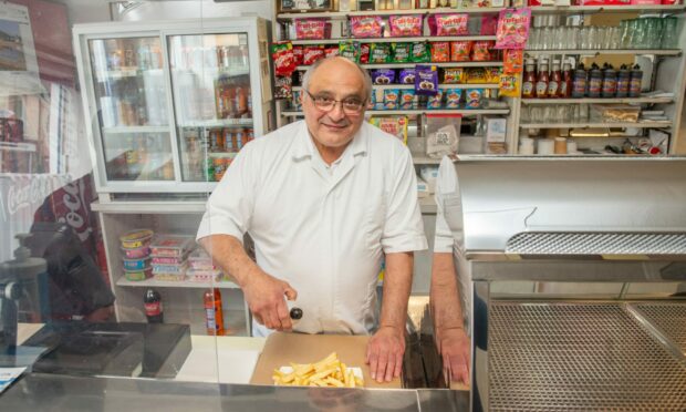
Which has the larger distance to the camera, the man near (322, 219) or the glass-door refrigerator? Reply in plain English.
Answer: Looks like the glass-door refrigerator.
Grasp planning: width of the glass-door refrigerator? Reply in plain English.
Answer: Close to 0.78 meters.
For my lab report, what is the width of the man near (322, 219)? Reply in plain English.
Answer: 0.55 meters, roughly.
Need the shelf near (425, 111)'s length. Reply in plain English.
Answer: close to 0.96 meters
